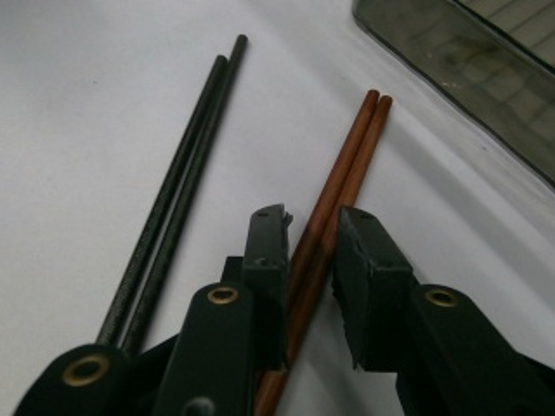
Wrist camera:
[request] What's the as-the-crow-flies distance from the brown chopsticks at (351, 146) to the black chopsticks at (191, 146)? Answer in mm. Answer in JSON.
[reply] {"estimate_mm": 54}
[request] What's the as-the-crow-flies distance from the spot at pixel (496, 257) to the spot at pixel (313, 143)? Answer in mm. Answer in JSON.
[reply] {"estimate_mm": 67}
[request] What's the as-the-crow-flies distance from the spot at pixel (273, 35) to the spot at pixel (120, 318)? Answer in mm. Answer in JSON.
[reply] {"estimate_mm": 118}
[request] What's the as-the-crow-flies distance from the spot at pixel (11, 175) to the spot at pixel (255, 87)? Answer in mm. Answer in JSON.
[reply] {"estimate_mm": 92}
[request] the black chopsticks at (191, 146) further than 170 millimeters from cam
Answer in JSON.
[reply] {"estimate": false}
